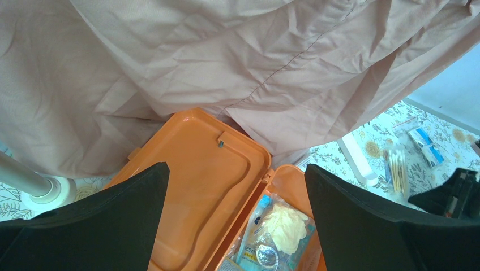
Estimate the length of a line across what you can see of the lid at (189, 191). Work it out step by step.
Physical span ≈ 17.0 cm
Opposite edges: (145, 145), (235, 238)
Span in the image = √((235 − 145)² + (238 − 145)²) = 129 px
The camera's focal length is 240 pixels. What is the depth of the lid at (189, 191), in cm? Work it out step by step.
Depth = focal length × physical span ÷ span in the image = 240 × 17.0 ÷ 129 = 31.6 cm
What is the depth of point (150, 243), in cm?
11.9
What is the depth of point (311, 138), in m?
0.398
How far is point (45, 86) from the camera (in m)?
0.225
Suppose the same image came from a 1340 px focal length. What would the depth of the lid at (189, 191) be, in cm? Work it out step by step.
Depth = focal length × physical span ÷ span in the image = 1340 × 17.0 ÷ 129 = 176.6 cm
